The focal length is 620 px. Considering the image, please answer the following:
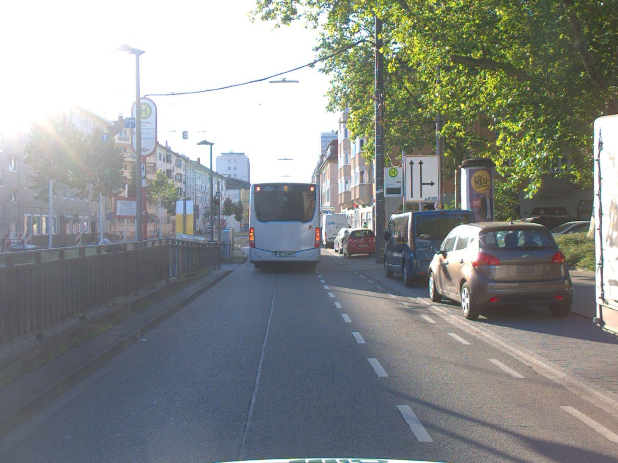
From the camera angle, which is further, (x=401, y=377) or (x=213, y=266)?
(x=213, y=266)

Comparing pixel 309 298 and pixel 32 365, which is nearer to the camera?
pixel 32 365

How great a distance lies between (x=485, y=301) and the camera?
10336mm

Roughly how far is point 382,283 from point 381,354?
411 inches

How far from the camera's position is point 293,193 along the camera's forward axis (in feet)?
70.8

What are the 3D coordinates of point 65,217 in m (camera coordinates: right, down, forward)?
(-22.56, -1.25, 57.53)

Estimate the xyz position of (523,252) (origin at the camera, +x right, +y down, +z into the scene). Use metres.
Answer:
(3.56, 0.33, 10.36)

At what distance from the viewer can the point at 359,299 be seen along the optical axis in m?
14.0

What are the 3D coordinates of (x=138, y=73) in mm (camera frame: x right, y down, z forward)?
(-3295, -2910, 11977)

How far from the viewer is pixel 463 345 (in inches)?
331

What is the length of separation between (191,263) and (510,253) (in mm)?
9581

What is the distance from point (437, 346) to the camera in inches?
328

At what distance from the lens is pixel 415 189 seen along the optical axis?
22.4m

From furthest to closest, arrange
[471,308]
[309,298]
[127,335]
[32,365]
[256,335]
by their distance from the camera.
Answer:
[309,298]
[471,308]
[256,335]
[127,335]
[32,365]

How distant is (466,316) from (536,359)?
134 inches

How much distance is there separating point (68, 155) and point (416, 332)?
2966 centimetres

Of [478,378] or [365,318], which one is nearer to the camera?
[478,378]

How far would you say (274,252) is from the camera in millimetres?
21651

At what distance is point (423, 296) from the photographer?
1437 centimetres

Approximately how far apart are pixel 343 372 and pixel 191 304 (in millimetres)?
6836

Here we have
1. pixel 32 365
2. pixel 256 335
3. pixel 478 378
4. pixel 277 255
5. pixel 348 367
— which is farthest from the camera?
pixel 277 255

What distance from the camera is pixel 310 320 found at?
10645 mm

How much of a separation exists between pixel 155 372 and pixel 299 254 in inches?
586
